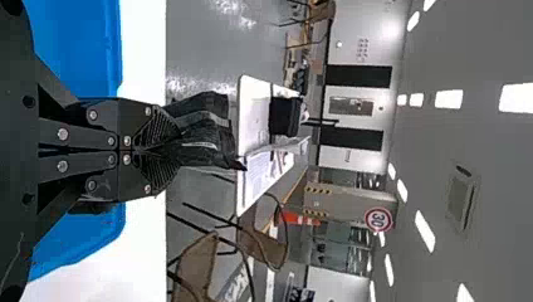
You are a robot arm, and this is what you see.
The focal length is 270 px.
Would you say the round red-rimmed sign is wider than 0.96 meters? Write 1 for yes and 0 for no.

0

Estimate how far from the lens the round red-rimmed sign is. (in m) Number only.

4.87

